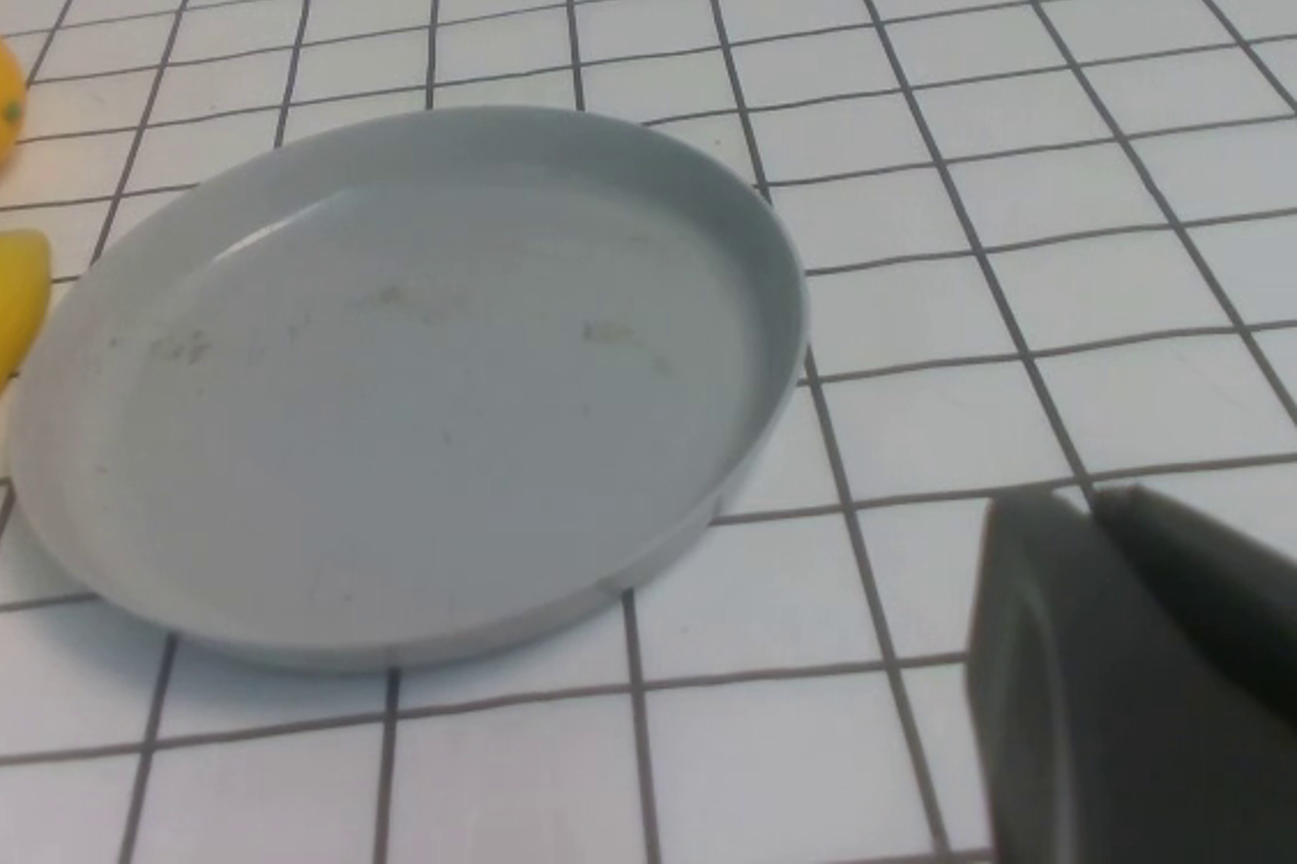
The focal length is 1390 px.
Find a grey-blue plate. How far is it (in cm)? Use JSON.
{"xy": [402, 383], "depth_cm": 35.4}
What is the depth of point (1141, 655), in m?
0.087
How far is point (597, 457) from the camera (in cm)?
32.5
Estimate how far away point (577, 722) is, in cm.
27.3
